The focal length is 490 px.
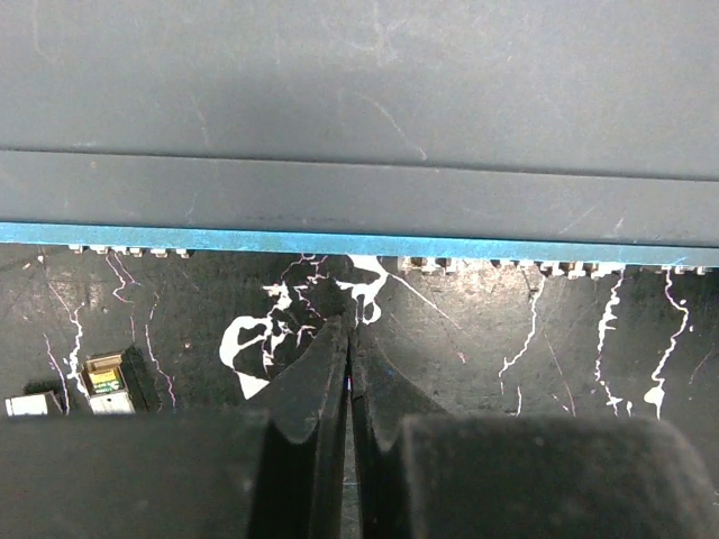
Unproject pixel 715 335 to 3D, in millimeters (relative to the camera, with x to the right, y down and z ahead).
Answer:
(126, 23, 171)

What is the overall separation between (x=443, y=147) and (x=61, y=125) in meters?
0.081

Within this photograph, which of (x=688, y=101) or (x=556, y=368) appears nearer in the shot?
(x=688, y=101)

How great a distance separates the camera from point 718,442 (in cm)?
18.4

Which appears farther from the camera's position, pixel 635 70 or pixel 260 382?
pixel 260 382

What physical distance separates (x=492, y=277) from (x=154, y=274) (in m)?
0.110

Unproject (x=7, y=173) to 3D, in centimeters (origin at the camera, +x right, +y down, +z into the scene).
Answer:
(-7.6, -2.1, 10.3)

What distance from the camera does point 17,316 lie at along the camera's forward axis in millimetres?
157

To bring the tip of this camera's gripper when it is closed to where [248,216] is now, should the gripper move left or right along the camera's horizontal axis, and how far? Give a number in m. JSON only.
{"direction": "left", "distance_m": 0.021}

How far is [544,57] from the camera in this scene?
10.1cm

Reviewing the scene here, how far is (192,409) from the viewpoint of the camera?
0.169m

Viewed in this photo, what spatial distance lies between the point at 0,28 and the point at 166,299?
3.37 inches

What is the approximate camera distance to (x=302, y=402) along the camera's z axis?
84 mm

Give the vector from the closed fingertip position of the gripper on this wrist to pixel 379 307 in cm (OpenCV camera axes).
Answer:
(1.0, -0.7, 1.3)

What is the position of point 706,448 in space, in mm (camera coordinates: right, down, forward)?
(133, 69, 184)

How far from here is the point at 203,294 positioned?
15.8 centimetres

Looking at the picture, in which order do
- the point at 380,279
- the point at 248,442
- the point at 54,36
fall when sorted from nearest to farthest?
1. the point at 248,442
2. the point at 54,36
3. the point at 380,279

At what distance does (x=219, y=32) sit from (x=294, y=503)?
0.089 metres

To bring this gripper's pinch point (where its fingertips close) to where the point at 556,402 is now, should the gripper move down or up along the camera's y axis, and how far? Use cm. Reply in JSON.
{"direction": "down", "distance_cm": 2.9}

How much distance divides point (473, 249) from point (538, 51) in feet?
0.144

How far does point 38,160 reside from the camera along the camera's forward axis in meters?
0.103

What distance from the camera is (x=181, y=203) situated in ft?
0.350

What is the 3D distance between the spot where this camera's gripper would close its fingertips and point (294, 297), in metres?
0.023

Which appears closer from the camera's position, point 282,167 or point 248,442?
point 248,442

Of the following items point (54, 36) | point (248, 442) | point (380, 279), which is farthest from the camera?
point (380, 279)

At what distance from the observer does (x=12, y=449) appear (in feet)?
0.105
